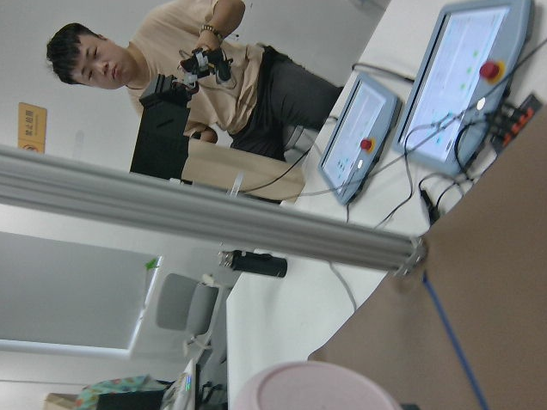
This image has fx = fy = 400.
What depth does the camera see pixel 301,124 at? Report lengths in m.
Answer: 1.478 m
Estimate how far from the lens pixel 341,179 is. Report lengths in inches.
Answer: 41.2 in
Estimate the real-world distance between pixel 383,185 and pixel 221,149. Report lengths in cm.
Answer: 56.4 cm
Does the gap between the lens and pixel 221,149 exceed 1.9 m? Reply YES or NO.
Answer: NO
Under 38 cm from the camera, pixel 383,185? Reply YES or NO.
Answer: NO
